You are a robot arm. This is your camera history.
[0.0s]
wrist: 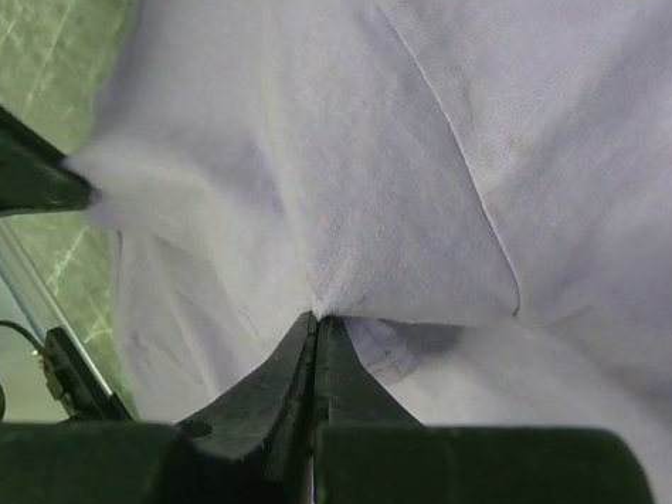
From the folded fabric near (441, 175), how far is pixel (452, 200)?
That's roughly 0.8 cm.
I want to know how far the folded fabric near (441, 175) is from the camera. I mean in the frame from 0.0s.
Somewhere near 16.7 cm.
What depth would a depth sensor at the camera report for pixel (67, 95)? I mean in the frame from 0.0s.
That's 33.8 cm.
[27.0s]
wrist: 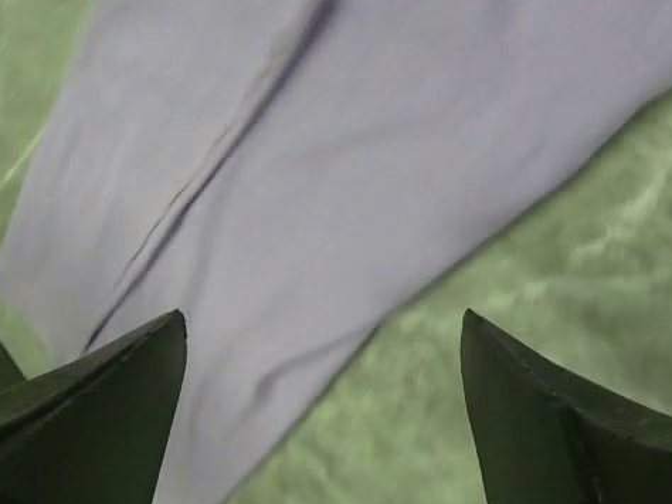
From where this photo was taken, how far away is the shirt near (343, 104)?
Depth: 22.8 cm.
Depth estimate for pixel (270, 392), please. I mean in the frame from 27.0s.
29.8 cm or so.
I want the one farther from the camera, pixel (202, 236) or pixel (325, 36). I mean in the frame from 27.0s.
My answer is pixel (202, 236).
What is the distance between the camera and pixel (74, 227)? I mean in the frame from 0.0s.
It's roughly 38.7 cm from the lens.
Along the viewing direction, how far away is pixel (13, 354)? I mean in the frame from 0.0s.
About 56.7 cm from the camera.
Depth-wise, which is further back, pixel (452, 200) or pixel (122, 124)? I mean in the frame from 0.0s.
Pixel (122, 124), it's more distant.
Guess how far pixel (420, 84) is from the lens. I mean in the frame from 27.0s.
Approximately 20.9 cm.
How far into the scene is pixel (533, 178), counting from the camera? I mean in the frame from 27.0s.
I'd say 19.6 cm.
